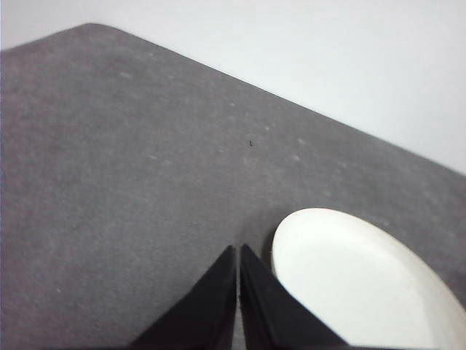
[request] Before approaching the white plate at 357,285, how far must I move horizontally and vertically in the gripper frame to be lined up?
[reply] 4.5 inches to the right and 5.6 inches down
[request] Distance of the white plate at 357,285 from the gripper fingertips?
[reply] Approx. 9.5 inches
